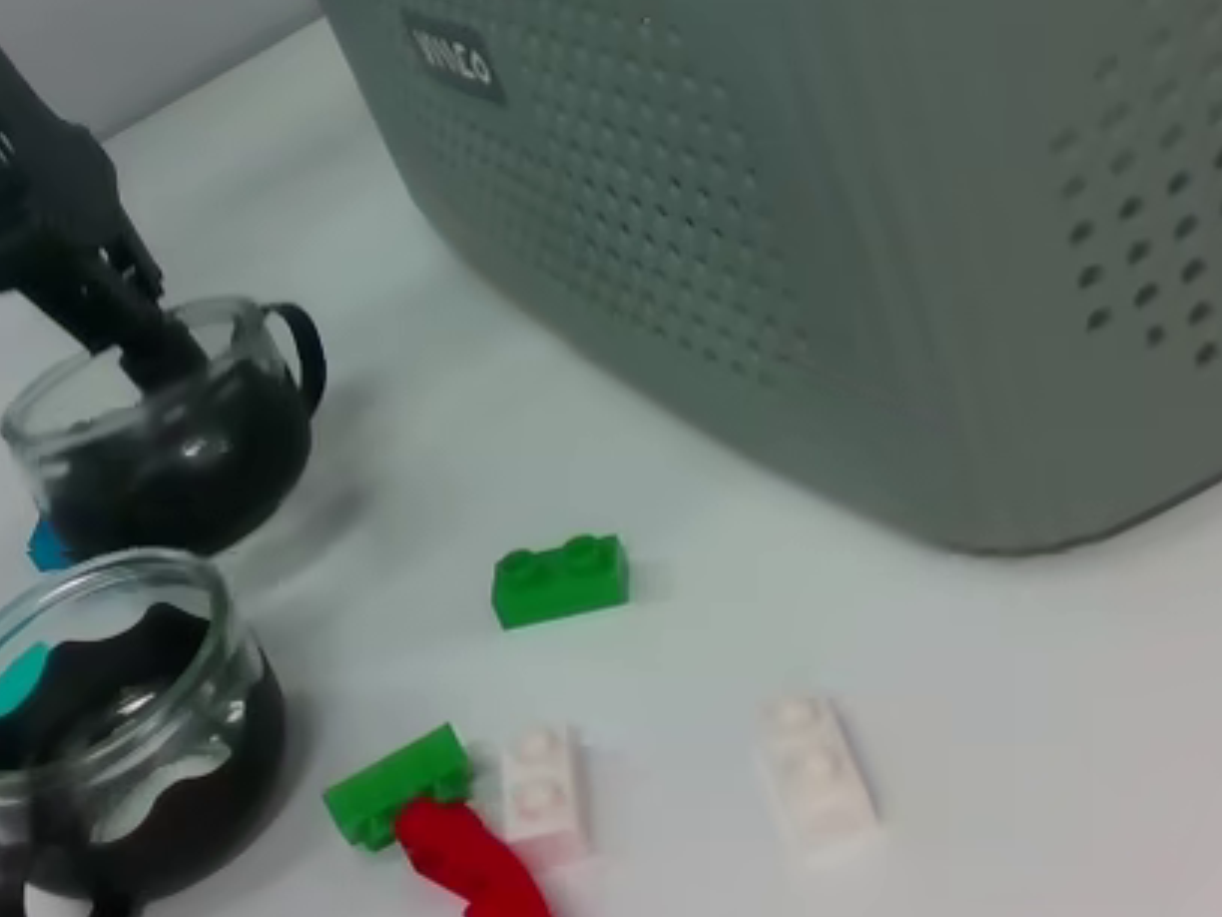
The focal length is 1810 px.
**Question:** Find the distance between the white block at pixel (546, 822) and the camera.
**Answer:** 36.9 cm

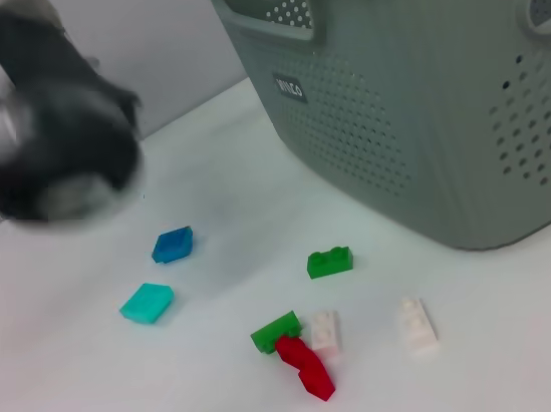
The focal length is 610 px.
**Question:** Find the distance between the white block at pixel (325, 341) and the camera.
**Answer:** 36.9 cm

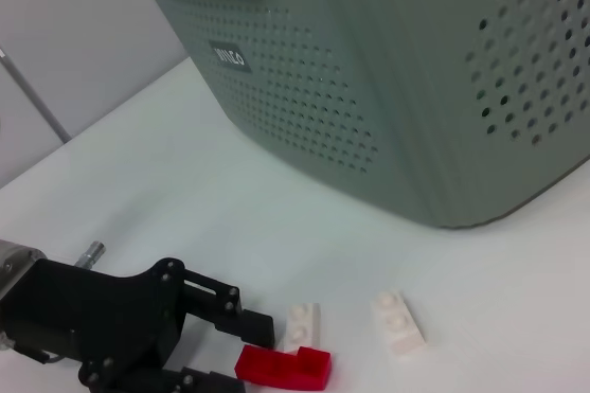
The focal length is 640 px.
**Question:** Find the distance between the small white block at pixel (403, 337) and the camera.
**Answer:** 30.0 cm

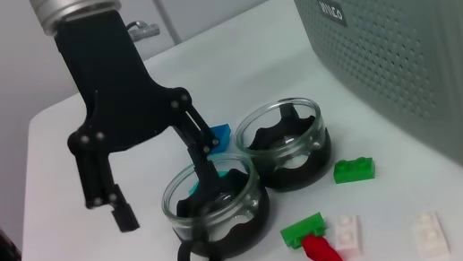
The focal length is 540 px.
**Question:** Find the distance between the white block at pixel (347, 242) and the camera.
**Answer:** 36.9 cm

